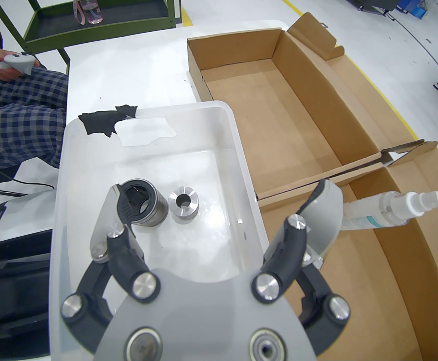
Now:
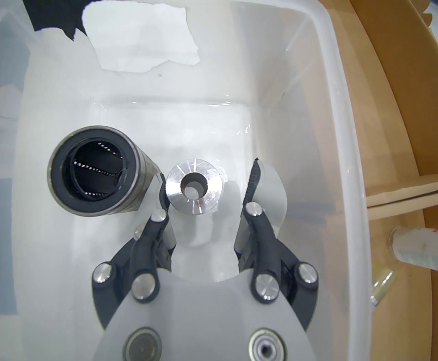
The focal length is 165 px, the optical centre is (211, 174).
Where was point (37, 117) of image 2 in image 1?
[89, 179]
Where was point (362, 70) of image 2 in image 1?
[285, 108]
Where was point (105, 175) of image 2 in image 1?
[134, 205]
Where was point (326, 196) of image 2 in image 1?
[243, 191]
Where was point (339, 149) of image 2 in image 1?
[241, 169]
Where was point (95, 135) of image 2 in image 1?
[133, 184]
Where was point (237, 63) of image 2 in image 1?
[197, 131]
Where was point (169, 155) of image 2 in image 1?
[168, 188]
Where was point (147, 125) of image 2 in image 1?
[152, 172]
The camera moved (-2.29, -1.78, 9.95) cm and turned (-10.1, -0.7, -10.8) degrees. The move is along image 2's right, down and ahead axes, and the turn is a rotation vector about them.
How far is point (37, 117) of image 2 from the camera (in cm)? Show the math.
Same point in image 1: (89, 179)
Lens distortion: too large to triangulate
Depth by eye: about 12.5 cm
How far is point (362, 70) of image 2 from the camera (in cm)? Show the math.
Same point in image 1: (285, 108)
Lens distortion: too large to triangulate
Depth by eye: about 20.2 cm
